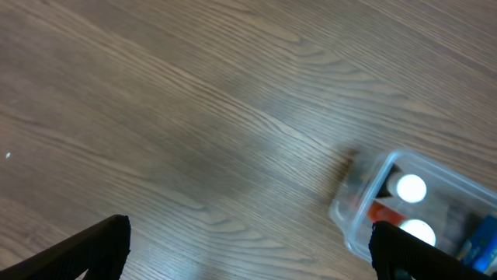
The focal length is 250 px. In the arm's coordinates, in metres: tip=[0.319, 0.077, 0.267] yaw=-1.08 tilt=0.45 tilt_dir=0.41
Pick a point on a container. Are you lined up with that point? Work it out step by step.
Container: at (458, 202)
Going straight down, the gripper lands at: (241, 162)
Error right in the image ≈ 0.332 m
Error up in the image ≈ -0.060 m
Image right, in the arm's axes = (cos(yaw), sin(yaw)) = (cos(-1.08), sin(-1.08)) = (0.471, -0.882)
Image up, in the arm's axes = (-sin(yaw), cos(yaw)) = (0.882, 0.471)
Move = error right * image right + error up * image up = 0.332 * (0.471, -0.882) + (-0.060) * (0.882, 0.471) = (0.103, -0.321) m
Goal = tip + move = (0.319, 0.077) + (0.103, -0.321) = (0.422, -0.244) m
Distance to move = sqrt(0.103^2 + (-0.321)^2) = 0.337 m
Lined up (within 0.02 m)? 0.337 >= 0.02, so no
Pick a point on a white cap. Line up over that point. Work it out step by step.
White cap: at (415, 226)
Going straight down, the gripper lands at: (241, 162)
Error right in the image ≈ 0.162 m
Error up in the image ≈ -0.047 m
Image right, in the arm's axes = (cos(yaw), sin(yaw)) = (cos(-1.08), sin(-1.08)) = (0.471, -0.882)
Image up, in the arm's axes = (-sin(yaw), cos(yaw)) = (0.882, 0.471)
Move = error right * image right + error up * image up = 0.162 * (0.471, -0.882) + (-0.047) * (0.882, 0.471) = (0.035, -0.165) m
Goal = tip + move = (0.319, 0.077) + (0.035, -0.165) = (0.354, -0.088) m
Distance to move = sqrt(0.035^2 + (-0.165)^2) = 0.169 m
Lined up to begin with (within 0.02 m)? 0.169 >= 0.02, so no
